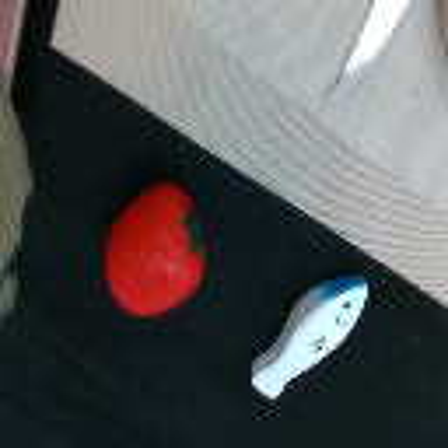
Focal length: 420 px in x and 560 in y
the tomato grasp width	61 mm
